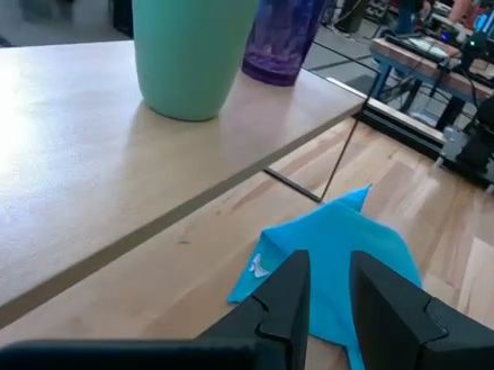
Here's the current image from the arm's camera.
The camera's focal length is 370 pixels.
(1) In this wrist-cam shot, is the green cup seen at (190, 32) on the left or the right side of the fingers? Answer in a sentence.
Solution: Relative to my fingers, the green cup seen at (190, 32) is on my left.
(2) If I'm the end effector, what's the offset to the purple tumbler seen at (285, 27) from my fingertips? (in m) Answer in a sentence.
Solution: Along the gripper's own axes, the purple tumbler seen at (285, 27) is offset from the fingertips by 0.026 m to the left, 0.093 m up and 0.255 m forward.
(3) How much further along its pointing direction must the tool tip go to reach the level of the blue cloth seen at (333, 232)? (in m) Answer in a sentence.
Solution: Only counting the approach direction, the blue cloth seen at (333, 232) is forward of the fingertip plane by 0.239 m.
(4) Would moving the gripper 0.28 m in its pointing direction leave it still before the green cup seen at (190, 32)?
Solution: No
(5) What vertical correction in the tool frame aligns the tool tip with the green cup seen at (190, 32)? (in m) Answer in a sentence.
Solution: In the gripper's frame, the green cup seen at (190, 32) sits relative to its pointing line, up or down, at 0.077 m up.
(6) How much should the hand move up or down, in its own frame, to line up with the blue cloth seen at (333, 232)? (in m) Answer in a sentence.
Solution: The up/down offset of the blue cloth seen at (333, 232) from the tool axis, in the gripper's frame, is 0.095 m down.
